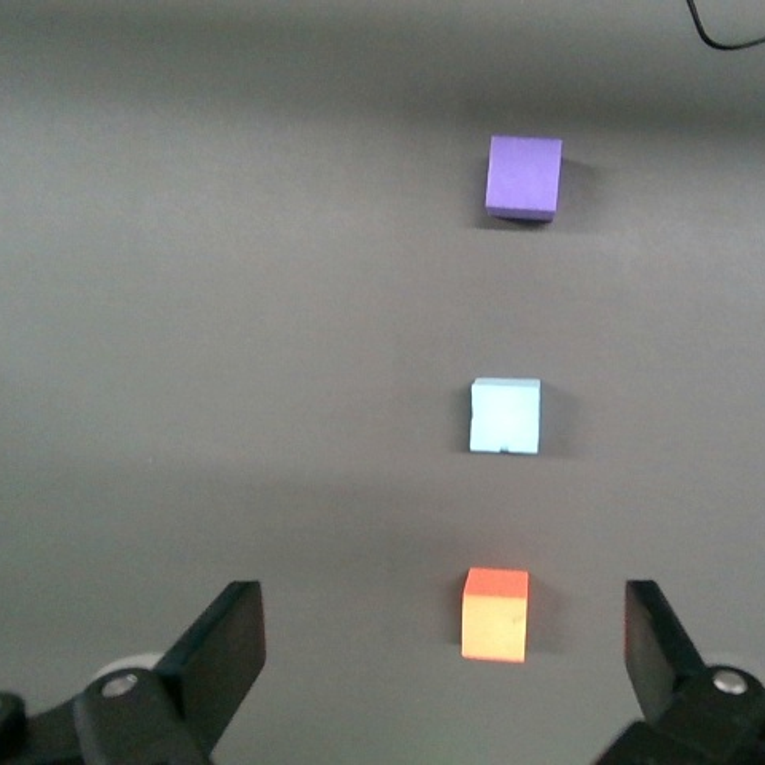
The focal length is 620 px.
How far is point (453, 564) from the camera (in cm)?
63.7
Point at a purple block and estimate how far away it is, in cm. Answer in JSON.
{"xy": [523, 176], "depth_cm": 53.0}
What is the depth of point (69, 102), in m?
0.617
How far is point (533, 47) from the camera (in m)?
0.568
